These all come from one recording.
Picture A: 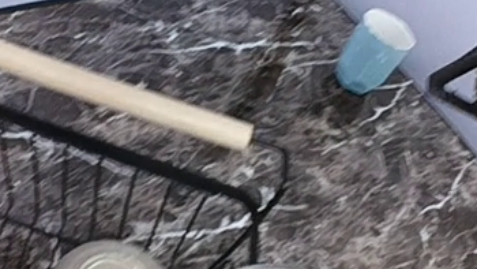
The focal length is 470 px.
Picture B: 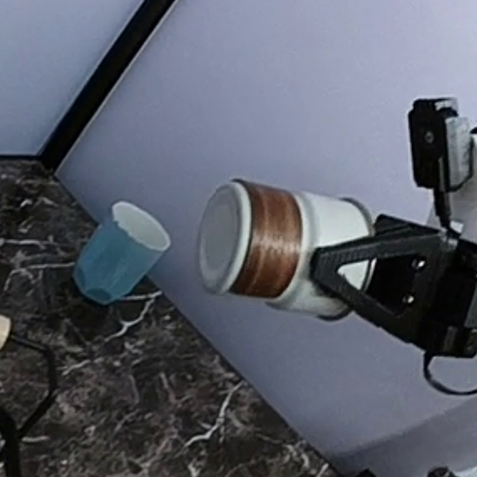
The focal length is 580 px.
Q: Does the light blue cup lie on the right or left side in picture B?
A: left
